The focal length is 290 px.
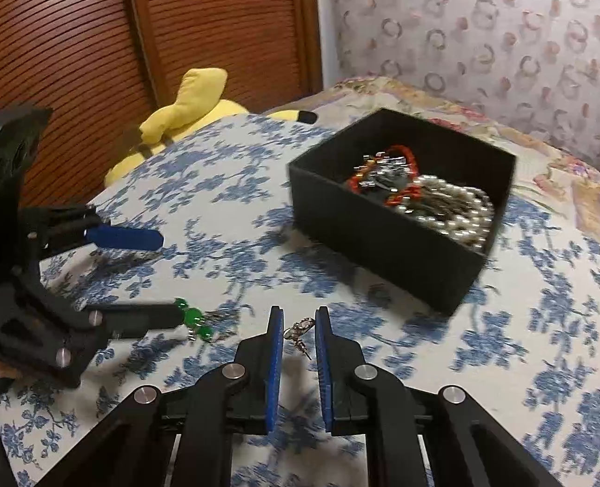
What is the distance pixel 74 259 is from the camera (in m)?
0.219

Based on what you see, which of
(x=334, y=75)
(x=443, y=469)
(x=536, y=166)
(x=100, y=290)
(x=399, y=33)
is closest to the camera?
(x=443, y=469)

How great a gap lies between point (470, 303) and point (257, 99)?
1.104 m

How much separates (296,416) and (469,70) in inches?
81.05

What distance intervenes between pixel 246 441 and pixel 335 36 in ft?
7.829

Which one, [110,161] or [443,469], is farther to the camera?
[110,161]

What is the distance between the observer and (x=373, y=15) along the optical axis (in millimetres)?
1488

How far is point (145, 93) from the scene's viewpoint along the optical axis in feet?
2.276

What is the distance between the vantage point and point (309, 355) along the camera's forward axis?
0.147m

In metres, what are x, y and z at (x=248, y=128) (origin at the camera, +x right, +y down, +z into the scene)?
(-0.069, -0.154, 0.357)

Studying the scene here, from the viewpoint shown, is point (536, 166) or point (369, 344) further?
point (536, 166)

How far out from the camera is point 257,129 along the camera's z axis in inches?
13.78

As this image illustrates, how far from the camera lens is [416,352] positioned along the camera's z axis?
14.1 cm

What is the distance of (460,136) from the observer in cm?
19.4

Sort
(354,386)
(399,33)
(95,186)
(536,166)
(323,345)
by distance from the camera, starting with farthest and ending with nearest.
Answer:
(399,33) > (536,166) > (95,186) > (323,345) > (354,386)

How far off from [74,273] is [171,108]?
0.450 meters

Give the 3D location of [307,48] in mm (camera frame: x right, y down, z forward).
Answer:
(34, -899, 1097)

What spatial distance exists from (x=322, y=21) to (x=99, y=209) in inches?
85.79

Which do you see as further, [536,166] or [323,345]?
[536,166]

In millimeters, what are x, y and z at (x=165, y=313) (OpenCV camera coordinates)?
(-69, 36, 134)

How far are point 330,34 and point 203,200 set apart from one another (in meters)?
2.190

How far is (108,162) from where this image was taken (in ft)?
2.282

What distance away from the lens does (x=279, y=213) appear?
0.753 feet
